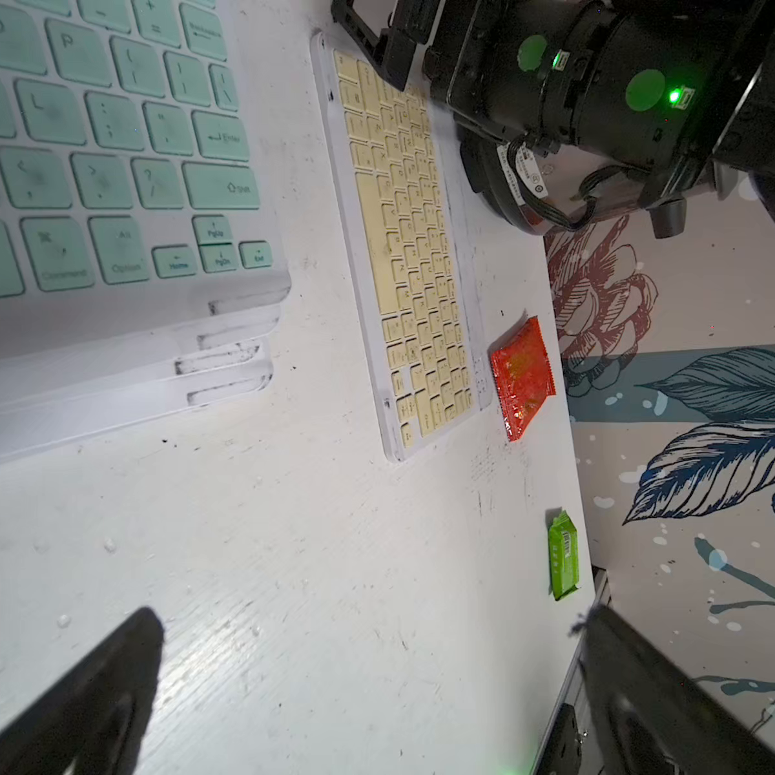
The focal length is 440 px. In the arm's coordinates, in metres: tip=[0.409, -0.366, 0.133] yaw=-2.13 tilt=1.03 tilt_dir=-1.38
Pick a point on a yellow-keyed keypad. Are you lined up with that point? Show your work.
Yellow-keyed keypad: pixel (407, 234)
Going straight down, the gripper lands at: (143, 551)
Offset right in the picture ≈ 0.162 m
Offset up in the picture ≈ 0.177 m
Picture right, in the arm's axes = (cos(yaw), sin(yaw)) = (cos(-2.13), sin(-2.13)) = (-0.531, -0.848)
Picture up, in the arm's axes = (-sin(yaw), cos(yaw)) = (0.848, -0.531)
Move = offset right * picture right + offset up * picture up = 0.162 * (-0.531, -0.848) + 0.177 * (0.848, -0.531) = (0.064, -0.231) m
Target = tip + move = (0.409, -0.366) + (0.064, -0.231) = (0.473, -0.597) m
Length of the move = sqrt(0.064^2 + (-0.231)^2) = 0.240 m
Lined up (within 0.02 m)? 0.240 >= 0.02, so no
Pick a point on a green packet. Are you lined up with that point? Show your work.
Green packet: pixel (563, 555)
Going straight down, the gripper lands at: (143, 551)
Offset right in the picture ≈ 0.429 m
Offset up in the picture ≈ -0.070 m
Picture right, in the arm's axes = (cos(yaw), sin(yaw)) = (cos(-2.13), sin(-2.13)) = (-0.531, -0.848)
Picture up, in the arm's axes = (-sin(yaw), cos(yaw)) = (0.848, -0.531)
Move = offset right * picture right + offset up * picture up = 0.429 * (-0.531, -0.848) + (-0.070) * (0.848, -0.531) = (-0.287, -0.327) m
Target = tip + move = (0.409, -0.366) + (-0.287, -0.327) = (0.122, -0.693) m
Length of the move = sqrt((-0.287)^2 + (-0.327)^2) = 0.435 m
Lined up (within 0.02 m)? 0.435 >= 0.02, so no
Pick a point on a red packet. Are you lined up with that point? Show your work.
Red packet: pixel (520, 376)
Going straight down, the gripper lands at: (143, 551)
Offset right in the picture ≈ 0.333 m
Offset up in the picture ≈ 0.101 m
Picture right, in the arm's axes = (cos(yaw), sin(yaw)) = (cos(-2.13), sin(-2.13)) = (-0.531, -0.848)
Picture up, in the arm's axes = (-sin(yaw), cos(yaw)) = (0.848, -0.531)
Move = offset right * picture right + offset up * picture up = 0.333 * (-0.531, -0.848) + 0.101 * (0.848, -0.531) = (-0.091, -0.336) m
Target = tip + move = (0.409, -0.366) + (-0.091, -0.336) = (0.318, -0.702) m
Length of the move = sqrt((-0.091)^2 + (-0.336)^2) = 0.348 m
Lined up (within 0.02 m)? 0.348 >= 0.02, so no
